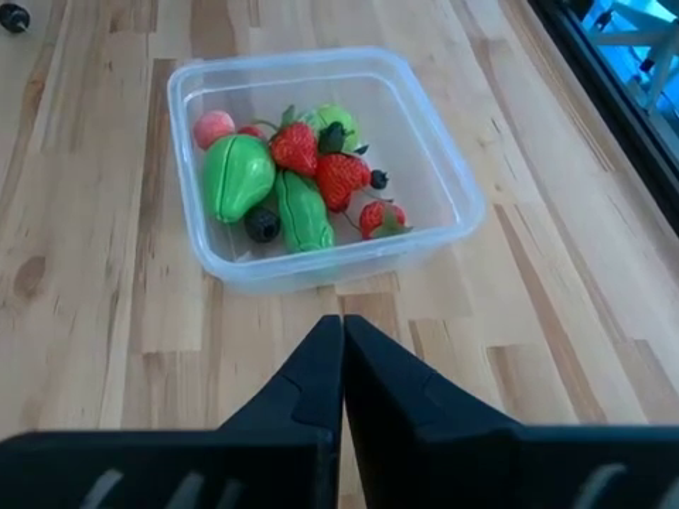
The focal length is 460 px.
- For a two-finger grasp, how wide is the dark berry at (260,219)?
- 2.5 centimeters
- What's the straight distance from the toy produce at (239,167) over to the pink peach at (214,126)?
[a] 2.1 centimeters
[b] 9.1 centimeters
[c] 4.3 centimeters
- c
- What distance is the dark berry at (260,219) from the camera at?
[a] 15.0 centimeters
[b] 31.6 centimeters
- b
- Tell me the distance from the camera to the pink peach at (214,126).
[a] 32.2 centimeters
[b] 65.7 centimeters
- a
